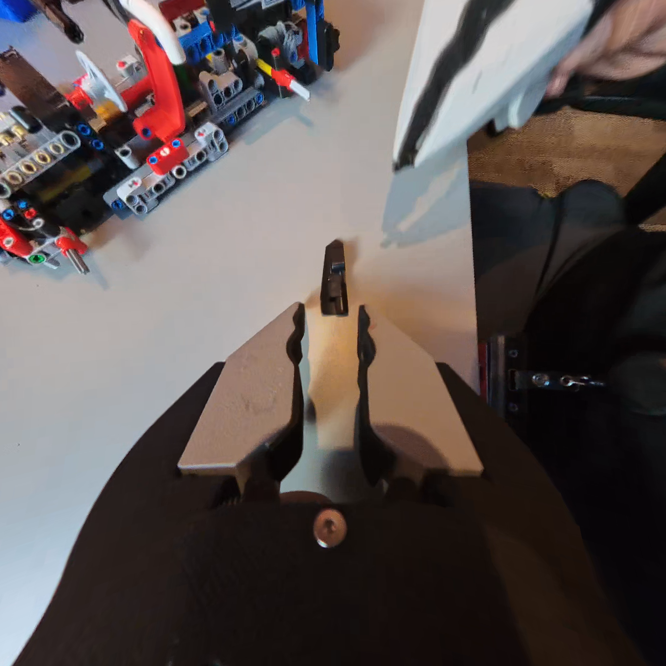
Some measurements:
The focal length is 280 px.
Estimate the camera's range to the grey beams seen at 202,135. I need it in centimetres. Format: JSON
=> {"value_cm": 17.3}
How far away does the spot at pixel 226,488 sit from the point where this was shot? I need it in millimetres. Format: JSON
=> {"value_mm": 61}
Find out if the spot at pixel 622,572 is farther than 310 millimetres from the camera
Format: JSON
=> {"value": false}
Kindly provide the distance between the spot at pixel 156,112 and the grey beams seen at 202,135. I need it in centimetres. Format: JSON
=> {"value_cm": 2.6}
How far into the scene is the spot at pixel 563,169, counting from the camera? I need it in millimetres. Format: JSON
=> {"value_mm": 1017}
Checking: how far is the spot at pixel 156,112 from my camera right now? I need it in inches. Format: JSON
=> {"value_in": 6.5}
